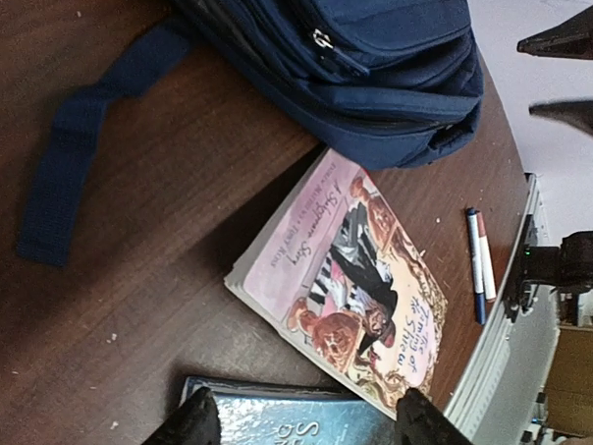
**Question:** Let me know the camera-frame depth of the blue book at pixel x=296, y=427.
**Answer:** about 6.6 in

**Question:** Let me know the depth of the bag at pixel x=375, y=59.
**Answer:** about 6.9 in

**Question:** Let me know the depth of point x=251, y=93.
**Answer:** about 7.4 in

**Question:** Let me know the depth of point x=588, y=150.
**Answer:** about 17.2 in

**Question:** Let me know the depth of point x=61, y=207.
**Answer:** about 4.8 in

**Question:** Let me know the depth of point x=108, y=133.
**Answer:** about 5.5 in

